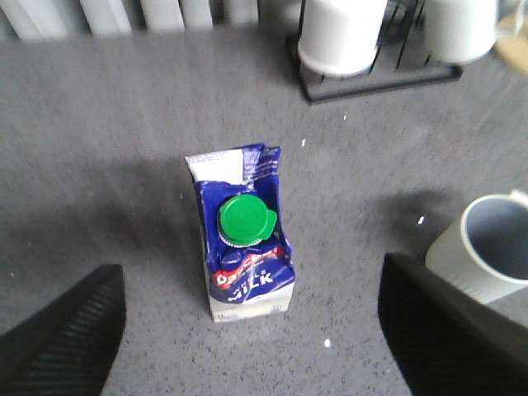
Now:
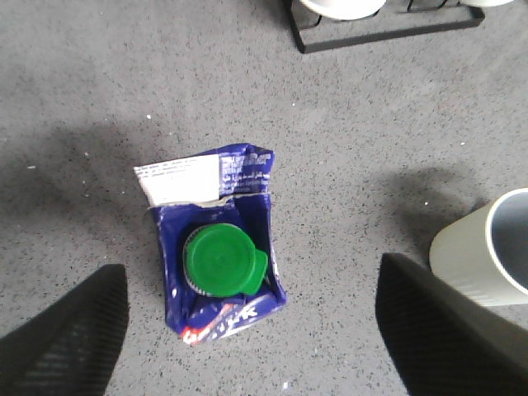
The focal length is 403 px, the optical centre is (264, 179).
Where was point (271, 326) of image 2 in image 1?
[287, 321]
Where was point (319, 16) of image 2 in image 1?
[322, 76]
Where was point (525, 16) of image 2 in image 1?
[497, 71]
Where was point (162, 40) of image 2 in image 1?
[196, 98]
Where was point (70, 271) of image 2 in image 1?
hidden
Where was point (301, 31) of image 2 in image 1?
[308, 88]
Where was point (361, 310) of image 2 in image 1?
[366, 309]
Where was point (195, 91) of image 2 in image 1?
[223, 135]
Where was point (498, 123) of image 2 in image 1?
[480, 154]
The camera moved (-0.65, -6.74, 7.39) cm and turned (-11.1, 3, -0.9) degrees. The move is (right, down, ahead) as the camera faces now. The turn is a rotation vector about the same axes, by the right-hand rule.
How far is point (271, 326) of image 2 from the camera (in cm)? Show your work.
In image 1: (287, 321)
Lens distortion: small
Without the rotation = (287, 321) rotated by (11.1, -3, 0.9) degrees = (264, 238)
Parallax in y = 238 − 326 = -88 px
Pixels from centre = 238 − 179 = 59 px
Depth = (focal length × move down − pixels from centre × move ahead) / parallax = (403 × (-6.74) − 59 × 7.39) / (-88) = (-2716.22 − 436.01) / (-88) = -3152.23 / (-88) = 35.8 cm
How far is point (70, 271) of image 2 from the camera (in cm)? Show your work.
In image 1: hidden, so can't triangulate
Estimated depth ≈ 36.1 cm
